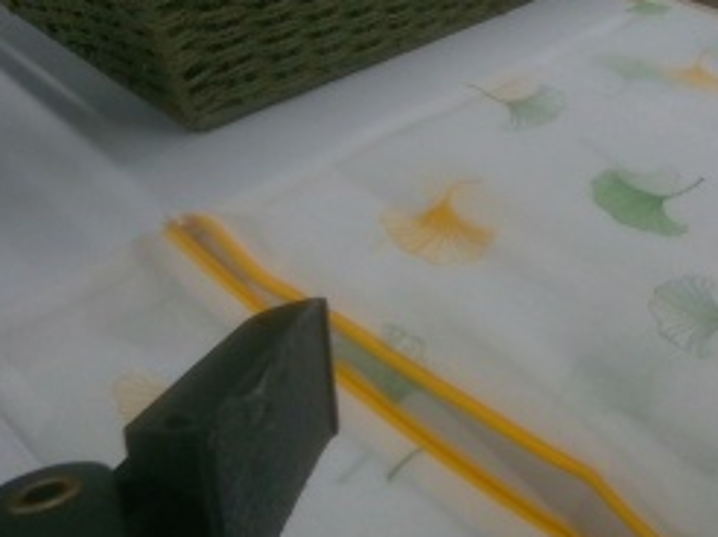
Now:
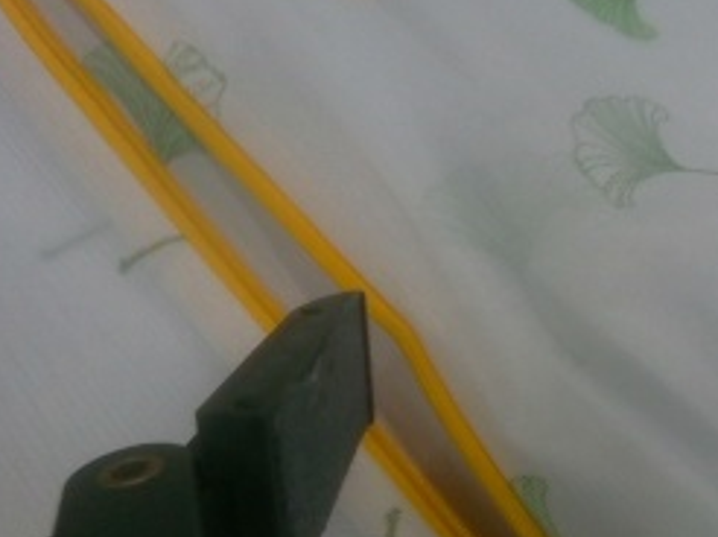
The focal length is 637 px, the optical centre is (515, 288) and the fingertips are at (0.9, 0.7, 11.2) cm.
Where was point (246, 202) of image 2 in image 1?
[455, 416]
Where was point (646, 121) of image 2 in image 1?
[700, 291]
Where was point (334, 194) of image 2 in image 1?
[509, 396]
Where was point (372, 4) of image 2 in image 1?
[489, 264]
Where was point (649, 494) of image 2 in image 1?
out of view
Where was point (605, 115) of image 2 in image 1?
[670, 295]
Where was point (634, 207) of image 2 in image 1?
[712, 355]
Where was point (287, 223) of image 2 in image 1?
[485, 423]
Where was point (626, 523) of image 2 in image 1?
out of view
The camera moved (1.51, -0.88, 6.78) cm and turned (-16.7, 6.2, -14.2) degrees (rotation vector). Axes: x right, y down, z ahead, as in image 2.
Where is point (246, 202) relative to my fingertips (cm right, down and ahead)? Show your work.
Same point in image 1: (455, 416)
Lens distortion: small
With the camera's turn undone = (455, 416) rotated by (16.7, -6.2, 14.2) degrees = (379, 203)
Parallax in x = 379 - 246 = 133 px
Pixels from centre = 379 - 515 = -136 px
Depth = (focal length × move right - pixels from centre × move ahead) / parallax = (637 × 1.51 - (-136) × 6.78) / 133 = (961.87 - (-922.08)) / 133 = 1883.95 / 133 = 14.2 cm
Right of the camera = (x - centre x) × depth / focal length = (246 - 515) × 14.2 / 637 = -6.0 cm
Down from the camera = (y - centre y) × depth / focal length = (202 - 288) × 14.2 / 637 = -1.9 cm
From the fingertips = (right, down, depth) - fingertips = (-6.0, -1.9, 14.2) - (0.9, 0.7, 11.2) = (-6.9, -2.6, 3.0) cm
Is that point where the fingertips would close? no
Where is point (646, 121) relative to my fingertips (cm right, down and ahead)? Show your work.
Same point in image 1: (700, 291)
Lens distortion: small
With the camera's turn undone = (700, 291) rotated by (16.7, -6.2, 14.2) degrees = (649, 143)
Parallax in y = 143 - 121 = 22 px
Pixels from centre = 143 - 288 = -145 px
Depth = (focal length × move down - pixels from centre × move ahead) / parallax = (637 × (-0.88) - (-145) × 6.78) / 22 = (-560.56 - (-983.1)) / 22 = 422.54 / 22 = 19.2 cm
Right of the camera = (x - centre x) × depth / focal length = (646 - 515) × 19.2 / 637 = 3.9 cm
Down from the camera = (y - centre y) × depth / focal length = (121 - 288) × 19.2 / 637 = -5.0 cm
From the fingertips = (right, down, depth) - fingertips = (3.9, -5.0, 19.2) - (0.9, 0.7, 11.2) = (3.0, -5.7, 8.0) cm
Is that point where the fingertips would close? no
